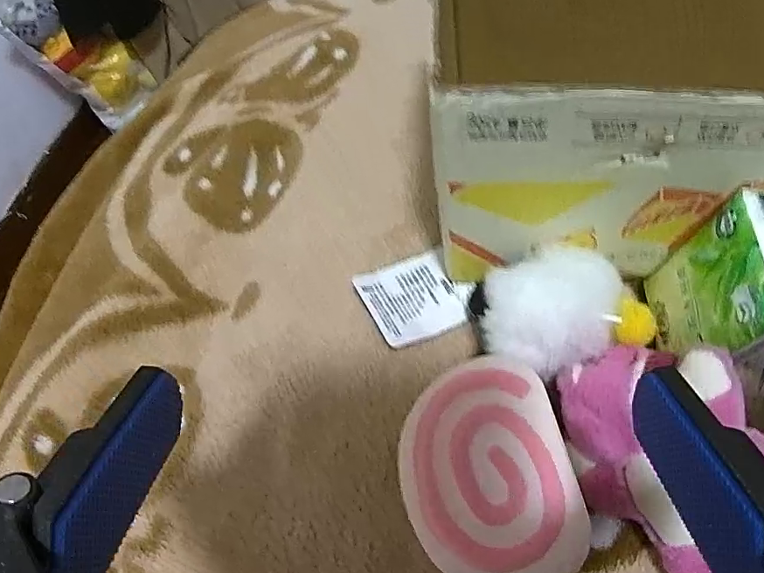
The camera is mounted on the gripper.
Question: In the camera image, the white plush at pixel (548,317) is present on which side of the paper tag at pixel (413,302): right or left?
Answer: right

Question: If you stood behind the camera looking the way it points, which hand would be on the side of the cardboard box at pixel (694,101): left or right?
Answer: right

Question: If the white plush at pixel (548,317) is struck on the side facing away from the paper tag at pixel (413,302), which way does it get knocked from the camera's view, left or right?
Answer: left

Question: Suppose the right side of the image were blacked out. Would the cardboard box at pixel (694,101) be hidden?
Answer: yes

